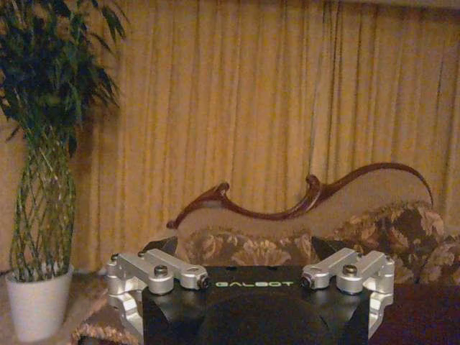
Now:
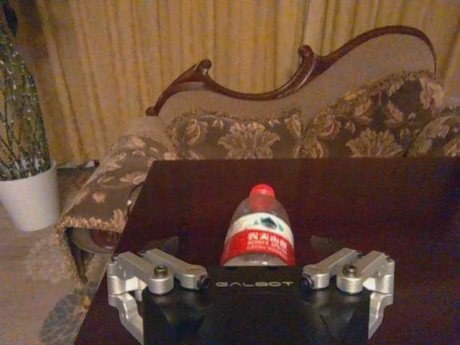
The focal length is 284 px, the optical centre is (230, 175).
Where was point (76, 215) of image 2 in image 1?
[93, 323]
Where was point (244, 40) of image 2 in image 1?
[258, 167]
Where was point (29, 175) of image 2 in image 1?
[46, 279]
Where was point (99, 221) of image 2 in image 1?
[114, 331]
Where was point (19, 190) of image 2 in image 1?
[32, 294]
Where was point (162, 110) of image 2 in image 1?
[181, 224]
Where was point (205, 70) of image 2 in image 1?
[224, 192]
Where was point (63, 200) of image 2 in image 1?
[69, 307]
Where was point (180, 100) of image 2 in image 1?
[199, 216]
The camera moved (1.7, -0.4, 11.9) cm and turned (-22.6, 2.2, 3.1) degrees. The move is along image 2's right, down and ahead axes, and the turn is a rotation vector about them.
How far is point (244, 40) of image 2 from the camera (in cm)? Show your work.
Match in image 1: (258, 167)
Lens distortion: small
Without the rotation = (258, 167) rotated by (22.6, -2.2, -3.1) degrees = (245, 46)
Disparity in y = 46 − 40 = 6 px, too small to triangulate
Estimated depth ≈ 197.4 cm
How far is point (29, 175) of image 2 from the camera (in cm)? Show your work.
Match in image 1: (46, 279)
Lens distortion: small
Without the rotation = (46, 279) rotated by (22.6, -2.2, -3.1) degrees = (46, 173)
Disparity in x = 46 − 29 = 17 px
Pixels from centre = 46 − 230 = -184 px
Depth = (focal length × move right − pixels from centre × move ahead) / disparity = (284 × 1.7 − (-184) × 11.9) / 17 = (482.8 − (-2189.6)) / 17 = 2672.4 / 17 = 157.2 cm
